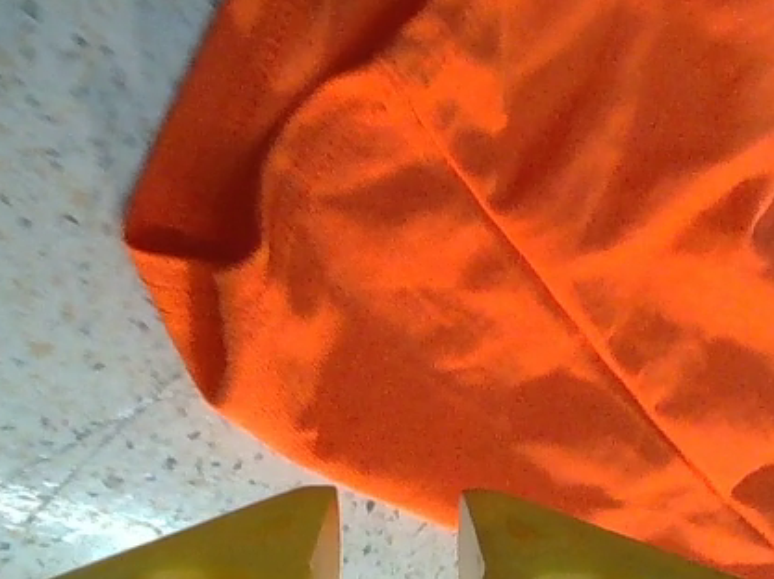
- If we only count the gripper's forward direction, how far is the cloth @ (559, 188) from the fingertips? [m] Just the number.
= 0.137
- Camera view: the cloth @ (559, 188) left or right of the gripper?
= right
